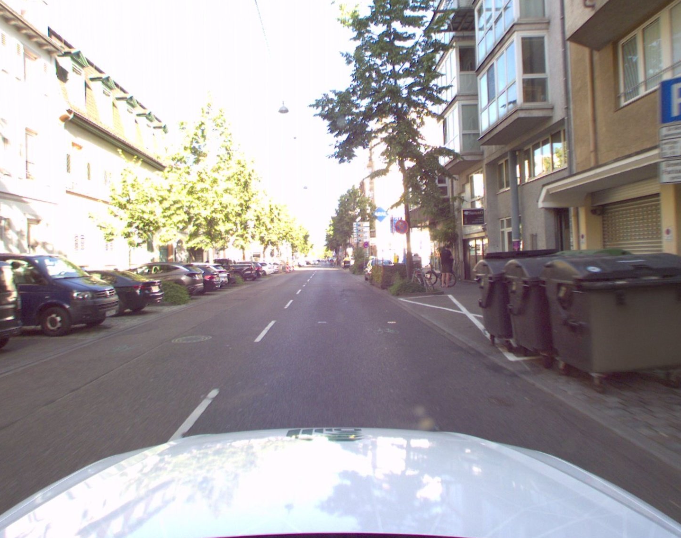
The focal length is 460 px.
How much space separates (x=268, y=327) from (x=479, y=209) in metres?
14.3

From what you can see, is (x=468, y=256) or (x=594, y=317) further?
(x=468, y=256)

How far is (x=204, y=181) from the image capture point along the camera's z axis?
1137 inches

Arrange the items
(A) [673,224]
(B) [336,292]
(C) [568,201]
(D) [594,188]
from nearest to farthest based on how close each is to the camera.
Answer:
(A) [673,224], (D) [594,188], (C) [568,201], (B) [336,292]

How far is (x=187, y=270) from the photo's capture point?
19153 mm

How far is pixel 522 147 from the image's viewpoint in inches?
704

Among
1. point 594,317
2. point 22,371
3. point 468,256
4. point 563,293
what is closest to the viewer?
point 594,317

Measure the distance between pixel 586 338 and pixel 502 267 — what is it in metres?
2.07

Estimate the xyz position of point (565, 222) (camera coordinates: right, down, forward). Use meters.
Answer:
(7.99, -1.67, 16.79)

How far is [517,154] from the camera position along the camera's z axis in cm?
1892

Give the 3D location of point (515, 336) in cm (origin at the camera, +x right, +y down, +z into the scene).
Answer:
(255, 97, 691)

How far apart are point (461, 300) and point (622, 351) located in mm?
9660

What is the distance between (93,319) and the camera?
35.0ft

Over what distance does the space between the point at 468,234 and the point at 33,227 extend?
67.4 ft

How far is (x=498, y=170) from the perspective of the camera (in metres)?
20.6

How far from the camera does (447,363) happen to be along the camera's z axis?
22.4ft

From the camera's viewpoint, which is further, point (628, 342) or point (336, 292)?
point (336, 292)

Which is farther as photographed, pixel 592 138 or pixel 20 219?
pixel 20 219

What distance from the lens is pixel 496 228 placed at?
814 inches

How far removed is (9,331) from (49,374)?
2532mm

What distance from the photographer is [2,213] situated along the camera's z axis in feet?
55.5

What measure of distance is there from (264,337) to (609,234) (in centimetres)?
1012

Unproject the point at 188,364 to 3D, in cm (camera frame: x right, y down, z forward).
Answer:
(-225, 138, 668)
